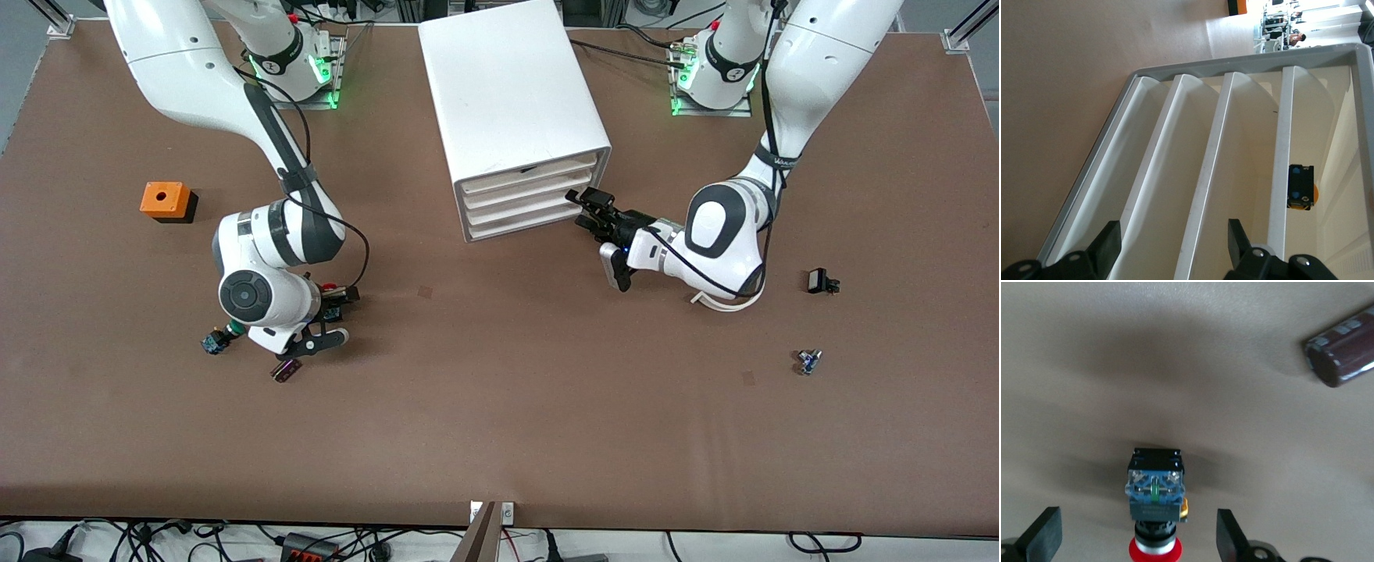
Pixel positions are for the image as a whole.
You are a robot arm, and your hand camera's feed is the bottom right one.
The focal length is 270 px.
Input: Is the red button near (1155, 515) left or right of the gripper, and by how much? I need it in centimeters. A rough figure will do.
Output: right: 1 cm
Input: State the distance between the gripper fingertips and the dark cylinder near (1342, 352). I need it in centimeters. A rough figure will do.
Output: roughly 14 cm
